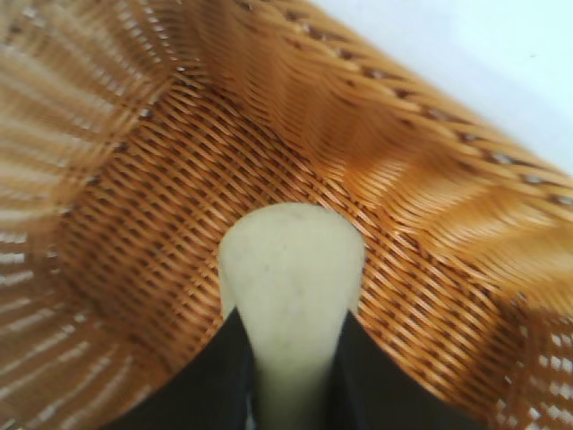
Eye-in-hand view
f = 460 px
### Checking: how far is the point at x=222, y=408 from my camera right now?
68mm

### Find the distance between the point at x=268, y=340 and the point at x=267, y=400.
13mm

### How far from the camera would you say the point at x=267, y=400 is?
90mm

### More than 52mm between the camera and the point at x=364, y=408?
Yes

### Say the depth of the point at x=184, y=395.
72mm

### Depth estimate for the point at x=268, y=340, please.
87mm

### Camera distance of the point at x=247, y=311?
90mm

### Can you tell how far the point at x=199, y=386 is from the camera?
75mm

